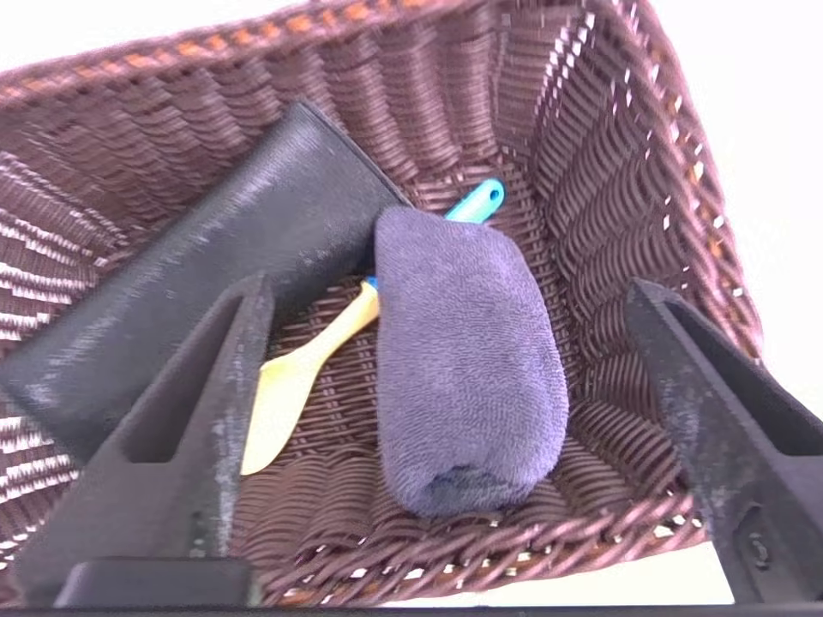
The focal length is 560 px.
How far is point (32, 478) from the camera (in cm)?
22.8
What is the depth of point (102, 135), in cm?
22.2
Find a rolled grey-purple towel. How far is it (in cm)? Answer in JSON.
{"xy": [466, 368], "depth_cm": 18.2}
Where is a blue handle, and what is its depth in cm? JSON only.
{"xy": [477, 202], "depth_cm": 26.2}
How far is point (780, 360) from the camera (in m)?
0.26
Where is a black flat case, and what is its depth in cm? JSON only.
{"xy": [200, 273], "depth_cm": 21.8}
